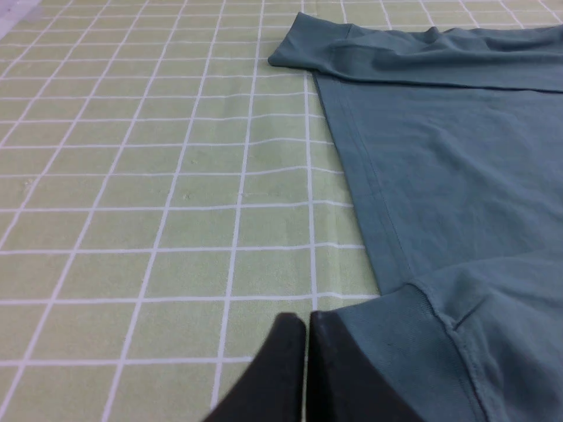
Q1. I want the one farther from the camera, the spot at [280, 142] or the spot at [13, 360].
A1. the spot at [280, 142]

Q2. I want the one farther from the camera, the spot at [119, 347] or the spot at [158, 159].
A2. the spot at [158, 159]

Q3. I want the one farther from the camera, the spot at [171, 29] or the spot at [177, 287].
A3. the spot at [171, 29]

